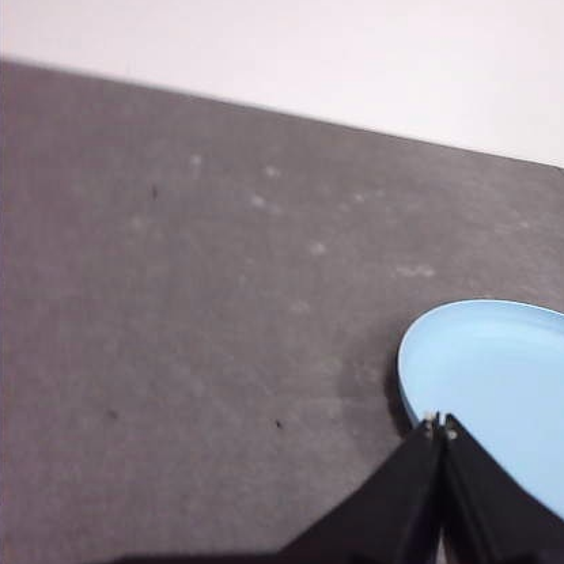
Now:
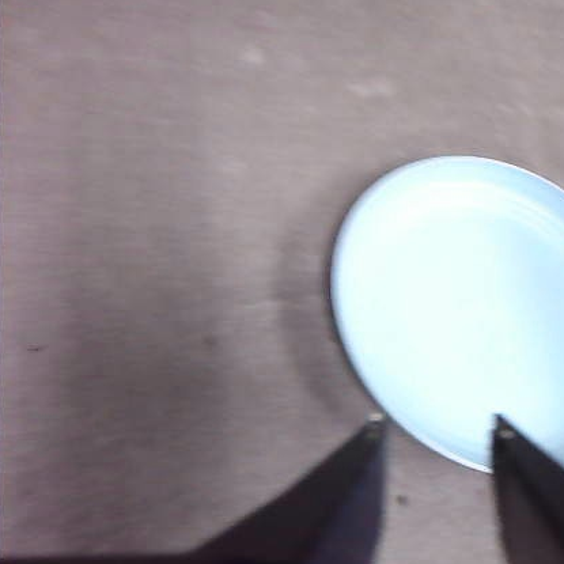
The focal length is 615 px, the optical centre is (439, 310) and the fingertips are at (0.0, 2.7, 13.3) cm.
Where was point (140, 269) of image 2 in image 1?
[215, 368]
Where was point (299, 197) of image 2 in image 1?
[360, 331]
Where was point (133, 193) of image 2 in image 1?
[214, 318]
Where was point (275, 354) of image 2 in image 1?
[341, 439]
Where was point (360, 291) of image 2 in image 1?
[422, 394]
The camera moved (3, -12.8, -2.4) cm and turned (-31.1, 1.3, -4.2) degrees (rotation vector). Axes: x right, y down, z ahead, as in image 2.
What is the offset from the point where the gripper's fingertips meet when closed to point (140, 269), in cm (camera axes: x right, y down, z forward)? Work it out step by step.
In image 1: (215, 368)
Lens distortion: small
Without the rotation = (215, 368) rotated by (31.1, -1.3, 4.2) degrees = (182, -8)
Disparity in y = -8 - 269 = -277 px
Pixels from centre = -8 - 310 = -318 px
Depth = (focal length * move down - pixels from centre * move ahead) / disparity = (615 * (-12.8) - (-318) * (-2.4)) / (-277) = (-7872 - 763.2) / (-277) = -8635.2 / (-277) = 31.2 cm
Right of the camera ~ -15.0 cm
Down from the camera ~ -2.1 cm
From the fingertips = (right, down, depth) - fingertips = (-15.0, -2.1, 31.2) - (0.0, 2.7, 13.3) = (-15.0, -4.8, 17.9) cm
Would the fingertips close on that exact spot? no
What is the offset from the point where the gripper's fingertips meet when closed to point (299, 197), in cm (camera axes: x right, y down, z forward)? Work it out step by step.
In image 1: (360, 331)
Lens distortion: small
Without the rotation = (360, 331) rotated by (31.1, -1.3, 4.2) degrees = (345, -41)
Disparity in y = -41 - 197 = -238 px
Pixels from centre = -41 - 310 = -351 px
Depth = (focal length * move down - pixels from centre * move ahead) / disparity = (615 * (-12.8) - (-351) * (-2.4)) / (-238) = (-7872 - 842.4) / (-238) = -8714.4 / (-238) = 36.6 cm
Right of the camera = (x - centre x) * depth / focal length = (299 - 439) * 36.6 / 615 = -8.3 cm
Down from the camera = (y - centre y) * depth / focal length = (197 - 310) * 36.6 / 615 = -6.7 cm
From the fingertips = (right, down, depth) - fingertips = (-8.3, -6.7, 36.6) - (0.0, 2.7, 13.3) = (-8.3, -9.4, 23.3) cm
Would the fingertips close on that exact spot? no
